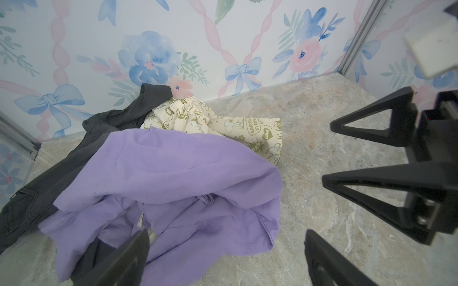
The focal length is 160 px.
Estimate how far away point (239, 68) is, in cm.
56.7
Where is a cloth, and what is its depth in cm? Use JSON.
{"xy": [148, 173], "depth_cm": 24.6}
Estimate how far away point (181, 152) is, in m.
0.291
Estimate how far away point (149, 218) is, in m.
0.246
